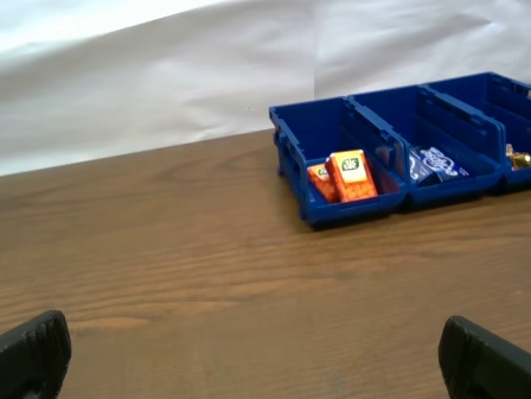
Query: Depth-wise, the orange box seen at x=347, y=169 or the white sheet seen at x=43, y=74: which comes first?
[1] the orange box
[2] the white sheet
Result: 1
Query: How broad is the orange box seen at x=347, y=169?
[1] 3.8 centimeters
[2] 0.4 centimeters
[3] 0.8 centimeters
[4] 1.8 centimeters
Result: 1
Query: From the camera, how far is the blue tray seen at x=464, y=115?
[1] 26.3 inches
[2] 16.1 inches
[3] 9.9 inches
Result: 2
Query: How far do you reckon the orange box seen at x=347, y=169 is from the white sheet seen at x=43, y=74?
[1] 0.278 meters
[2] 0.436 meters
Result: 2
